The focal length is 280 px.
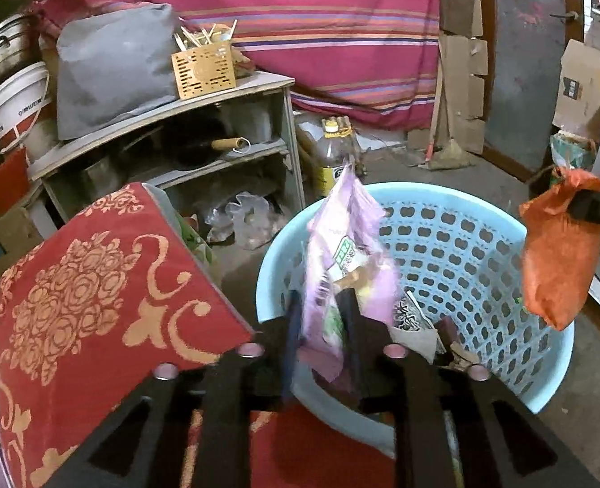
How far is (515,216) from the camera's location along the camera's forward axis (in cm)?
94.3

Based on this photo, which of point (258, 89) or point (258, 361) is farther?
point (258, 89)

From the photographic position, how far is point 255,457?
0.391ft

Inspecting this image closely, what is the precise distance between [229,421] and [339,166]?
3.333 feet

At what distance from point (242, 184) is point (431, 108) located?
3.742 ft

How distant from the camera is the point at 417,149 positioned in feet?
4.601

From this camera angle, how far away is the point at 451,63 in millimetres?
1113

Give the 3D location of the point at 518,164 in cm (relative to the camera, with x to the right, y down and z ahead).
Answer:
(117.2, -41.8, 110.4)

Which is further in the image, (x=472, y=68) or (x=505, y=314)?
(x=472, y=68)

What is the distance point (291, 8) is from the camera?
74.3cm

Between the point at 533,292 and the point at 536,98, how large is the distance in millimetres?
1433

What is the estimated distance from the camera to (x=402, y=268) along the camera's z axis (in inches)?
12.81

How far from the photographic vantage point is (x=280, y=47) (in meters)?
0.833

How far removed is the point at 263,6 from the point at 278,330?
42.08 inches

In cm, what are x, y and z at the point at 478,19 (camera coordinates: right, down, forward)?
(90.6, -116.2, 84.6)

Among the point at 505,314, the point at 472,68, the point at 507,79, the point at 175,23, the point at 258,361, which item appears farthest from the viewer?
the point at 472,68

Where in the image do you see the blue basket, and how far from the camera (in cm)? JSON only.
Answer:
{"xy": [491, 232], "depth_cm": 23.2}

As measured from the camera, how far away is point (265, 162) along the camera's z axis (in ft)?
3.485
